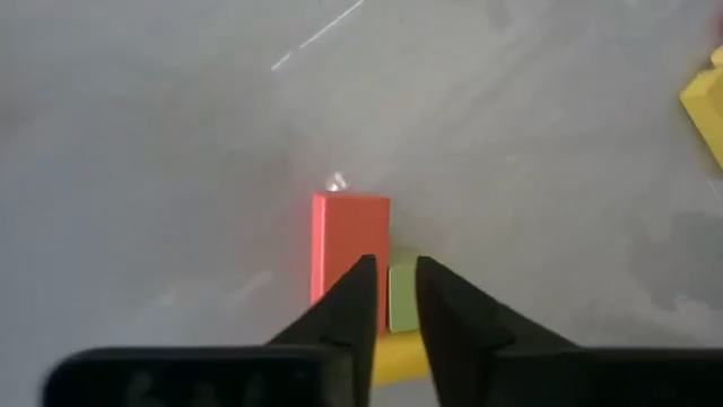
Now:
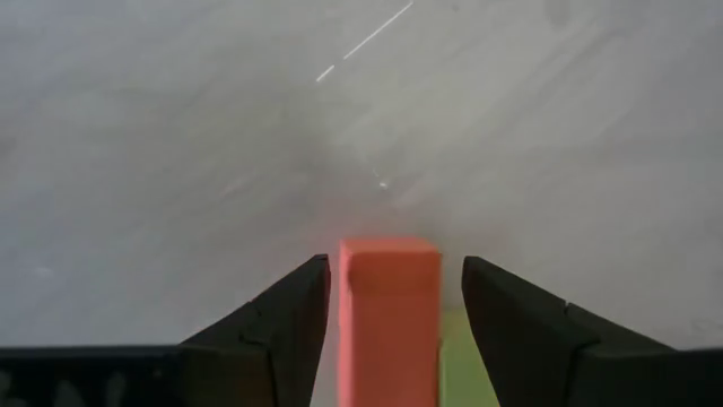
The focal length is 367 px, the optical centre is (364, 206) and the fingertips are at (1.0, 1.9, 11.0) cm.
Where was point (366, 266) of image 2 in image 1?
[333, 208]
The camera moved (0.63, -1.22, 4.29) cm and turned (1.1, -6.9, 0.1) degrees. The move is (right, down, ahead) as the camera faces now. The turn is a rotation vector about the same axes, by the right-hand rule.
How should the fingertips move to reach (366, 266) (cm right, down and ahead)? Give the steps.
In image 1: (333, 208)
Lens distortion: small
With the camera's turn undone = (333, 208) rotated by (-1.1, 6.9, -0.1) degrees = (377, 215)
Shift in y = 215 − 266 = -51 px
Pixels from centre = 215 − 206 = 9 px
Depth = (focal length × move down − pixels from centre × move ahead) ÷ shift = (367 × (-1.22) − 9 × 4.29) ÷ (-51) = (-447.74 − 38.61) ÷ (-51) = -486.35 ÷ (-51) = 9.5 cm
Right of the camera = (x − centre x) × depth ÷ focal length = (366 − 364) × 9.5 ÷ 367 = 0.1 cm
Down from the camera = (y − centre y) × depth ÷ focal length = (266 − 206) × 9.5 ÷ 367 = 1.6 cm
Offset = (right, down, depth) − fingertips = (0.1, 1.6, 9.5) − (1.0, 1.9, 11.0) = (-0.9, -0.3, -1.5) cm
Would the fingertips close on that exact spot? yes
